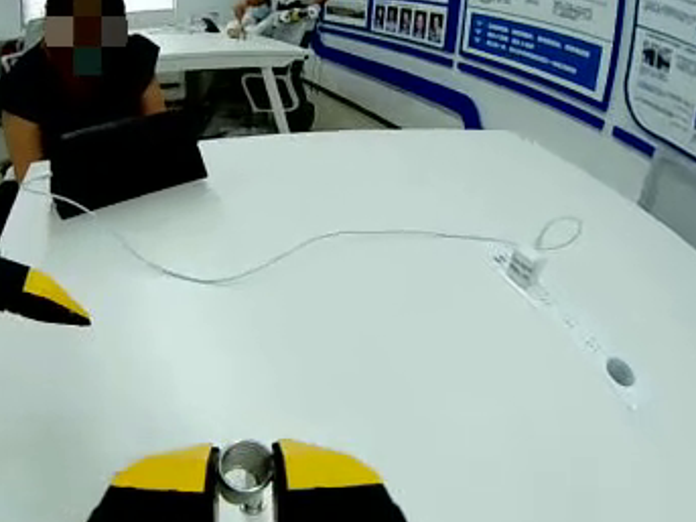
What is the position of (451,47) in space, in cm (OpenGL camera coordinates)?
(79.0, 144.6, -267.7)

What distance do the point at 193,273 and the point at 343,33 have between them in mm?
4043

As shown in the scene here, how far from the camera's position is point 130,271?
0.395m

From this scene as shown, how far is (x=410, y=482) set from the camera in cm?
26.3

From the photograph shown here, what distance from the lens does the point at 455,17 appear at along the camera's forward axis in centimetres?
253.5

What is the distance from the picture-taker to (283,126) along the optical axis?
217.1cm

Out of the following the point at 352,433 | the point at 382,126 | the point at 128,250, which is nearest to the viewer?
the point at 352,433

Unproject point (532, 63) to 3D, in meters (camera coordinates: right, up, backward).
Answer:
(1.131, 1.091, -2.141)

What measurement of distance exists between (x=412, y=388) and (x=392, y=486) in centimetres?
9.1

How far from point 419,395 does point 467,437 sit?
54 mm

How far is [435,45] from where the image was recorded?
2.809 m

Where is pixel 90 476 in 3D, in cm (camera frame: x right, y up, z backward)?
(-15.7, -14.4, -21.5)

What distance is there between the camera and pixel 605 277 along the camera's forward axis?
1.747ft

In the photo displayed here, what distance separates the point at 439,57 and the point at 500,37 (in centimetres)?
61.1

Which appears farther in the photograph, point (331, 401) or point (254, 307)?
point (254, 307)

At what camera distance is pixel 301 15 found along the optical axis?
89.42 inches

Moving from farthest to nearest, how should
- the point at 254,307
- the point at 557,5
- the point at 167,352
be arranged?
the point at 557,5 > the point at 254,307 > the point at 167,352

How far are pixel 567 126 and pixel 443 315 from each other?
2154 millimetres

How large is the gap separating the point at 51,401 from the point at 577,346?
0.488m

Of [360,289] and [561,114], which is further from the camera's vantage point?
[561,114]

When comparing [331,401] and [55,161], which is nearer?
[331,401]

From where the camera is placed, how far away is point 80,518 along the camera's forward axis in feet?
0.619

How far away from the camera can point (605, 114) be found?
1828 mm
